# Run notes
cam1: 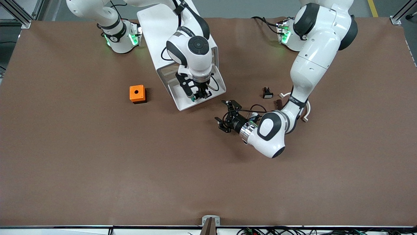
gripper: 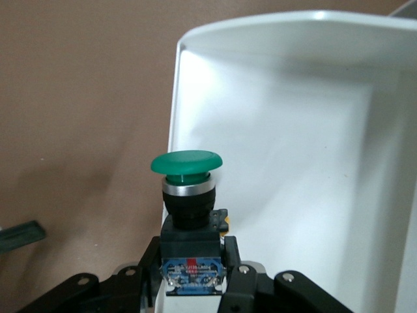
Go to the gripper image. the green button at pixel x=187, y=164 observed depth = 13.7 cm
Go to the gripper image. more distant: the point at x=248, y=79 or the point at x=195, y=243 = the point at x=248, y=79
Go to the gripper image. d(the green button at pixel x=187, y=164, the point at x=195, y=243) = 4.3 cm
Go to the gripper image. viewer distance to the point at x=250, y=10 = 25.5 cm
